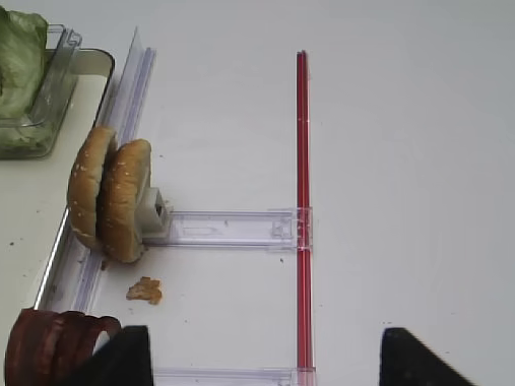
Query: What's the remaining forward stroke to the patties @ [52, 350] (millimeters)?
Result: about 123 mm
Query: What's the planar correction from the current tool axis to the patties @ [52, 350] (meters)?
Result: left by 0.112 m, then down by 0.083 m
